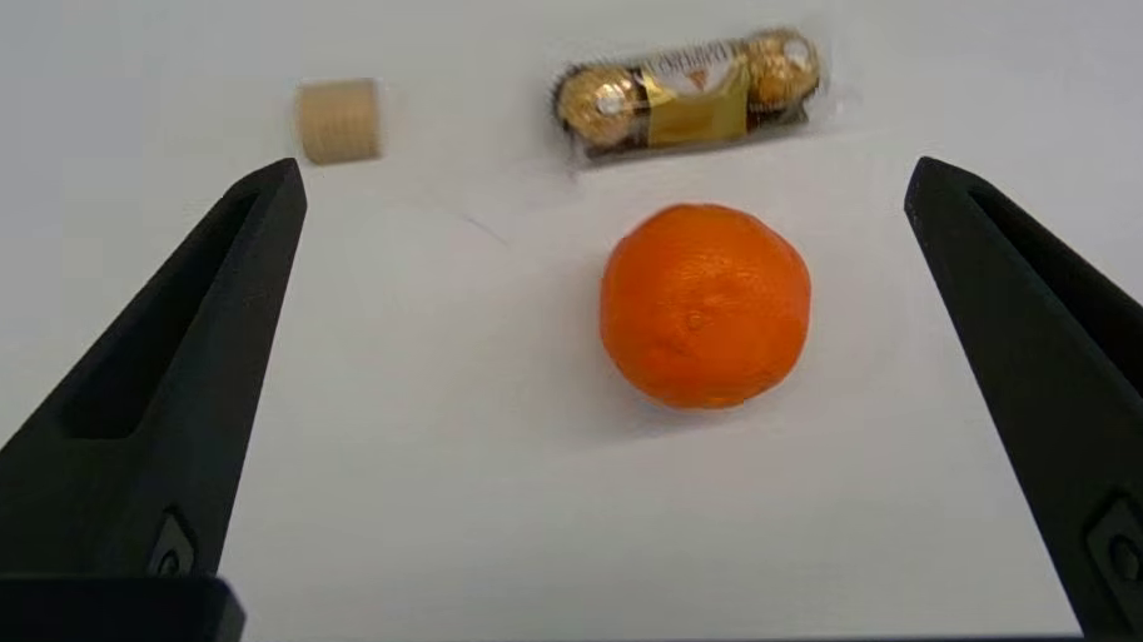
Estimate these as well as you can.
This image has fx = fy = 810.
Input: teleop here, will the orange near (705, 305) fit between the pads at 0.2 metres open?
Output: yes
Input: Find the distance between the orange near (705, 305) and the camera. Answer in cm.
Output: Somewhere near 25.9 centimetres.
